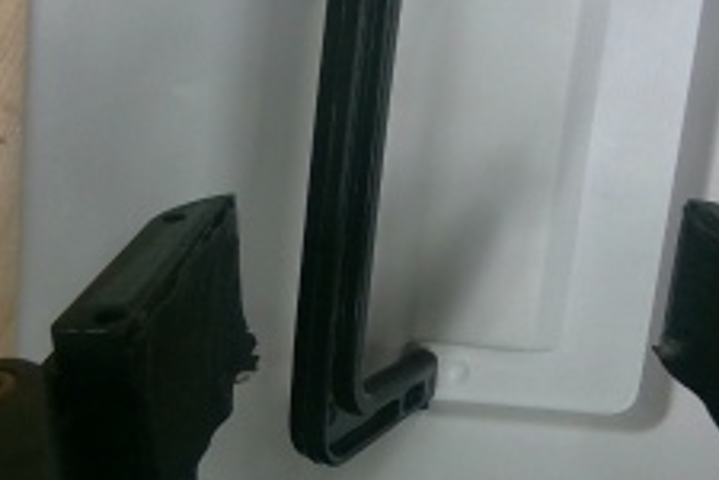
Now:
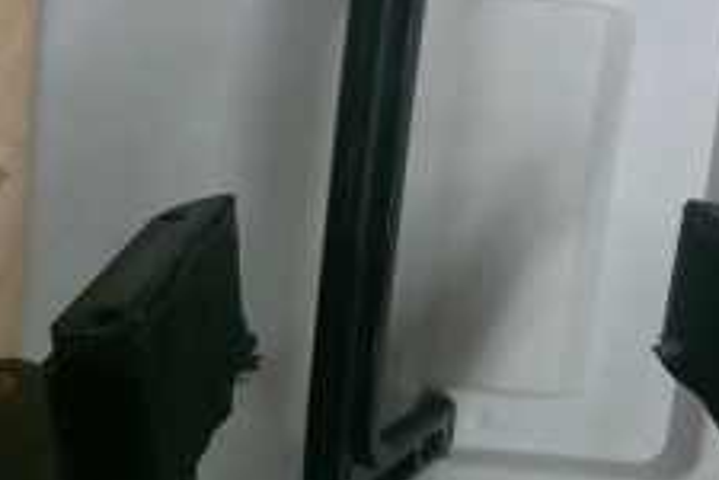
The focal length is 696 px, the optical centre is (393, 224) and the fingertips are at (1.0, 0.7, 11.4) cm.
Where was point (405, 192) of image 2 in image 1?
[385, 153]
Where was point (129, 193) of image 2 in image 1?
[121, 157]
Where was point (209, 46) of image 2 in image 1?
[196, 14]
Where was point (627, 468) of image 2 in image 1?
[601, 419]
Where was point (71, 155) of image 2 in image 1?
[64, 123]
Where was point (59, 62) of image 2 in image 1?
[49, 34]
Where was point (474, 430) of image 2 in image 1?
[455, 382]
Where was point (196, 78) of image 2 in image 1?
[184, 45]
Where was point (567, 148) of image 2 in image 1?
[544, 113]
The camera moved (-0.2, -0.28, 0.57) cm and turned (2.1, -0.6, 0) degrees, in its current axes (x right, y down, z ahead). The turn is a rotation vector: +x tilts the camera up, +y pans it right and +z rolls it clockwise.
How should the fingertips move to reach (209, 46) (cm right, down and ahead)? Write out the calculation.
Same point in image 1: (196, 14)
Lens distortion: small
Without the rotation = (196, 14) rotated by (-2.1, 0.6, 0) degrees = (206, 42)
Parallax in y = 42 − 46 = -4 px, too small to triangulate
Estimated depth ≈ 14.3 cm
Right of the camera = (x − centre x) × depth ÷ focal length = (209 − 393) × 14.3 ÷ 696 = -3.8 cm
Down from the camera = (y − centre y) × depth ÷ focal length = (46 − 224) × 14.3 ÷ 696 = -3.7 cm
Offset = (right, down, depth) − fingertips = (-3.8, -3.7, 14.3) − (1.0, 0.7, 11.4) = (-4.8, -4.4, 2.9) cm
Between the fingers? no
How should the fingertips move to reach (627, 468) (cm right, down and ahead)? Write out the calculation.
Same point in image 1: (601, 419)
Lens distortion: small, but there's too little parallax to triangulate reliably
Estimated depth ≈ 15.0 cm
Right of the camera = (x − centre x) × depth ÷ focal length = (627 − 393) × 15.0 ÷ 696 = 5.0 cm
Down from the camera = (y − centre y) × depth ÷ focal length = (468 − 224) × 15.0 ÷ 696 = 5.3 cm
Offset = (right, down, depth) − fingertips = (5.0, 5.3, 15.0) − (1.0, 0.7, 11.4) = (4.0, 4.6, 3.6) cm
Between the fingers? no
